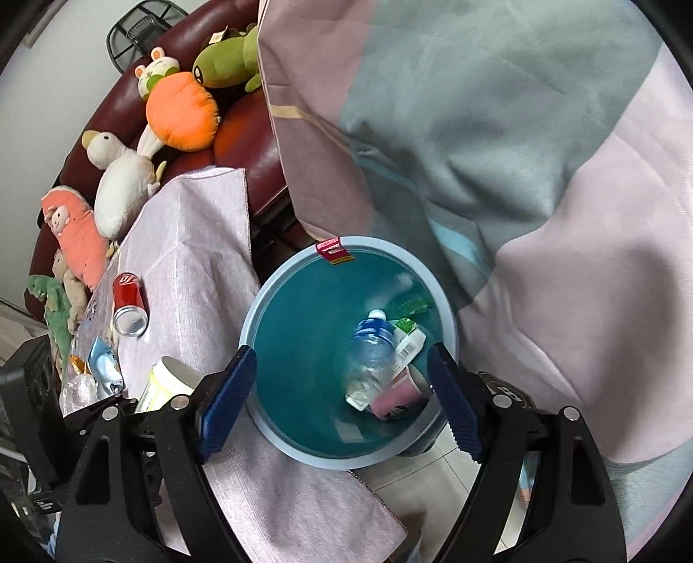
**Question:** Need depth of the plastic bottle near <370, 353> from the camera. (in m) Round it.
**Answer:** 0.39 m.

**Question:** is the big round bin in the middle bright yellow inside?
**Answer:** no, the inside of the bin is teal.

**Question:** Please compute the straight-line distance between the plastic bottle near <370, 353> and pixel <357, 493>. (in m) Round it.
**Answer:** 0.21 m.

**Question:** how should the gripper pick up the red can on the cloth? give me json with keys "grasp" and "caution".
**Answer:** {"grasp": "close the fingers around the sides of the can", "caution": "squeeze gently so the thin metal doesn't dent, and keep it level in case there's liquid inside"}

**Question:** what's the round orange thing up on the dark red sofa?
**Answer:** it's part of a stuffed toy, a plush with a white head and an orange body.

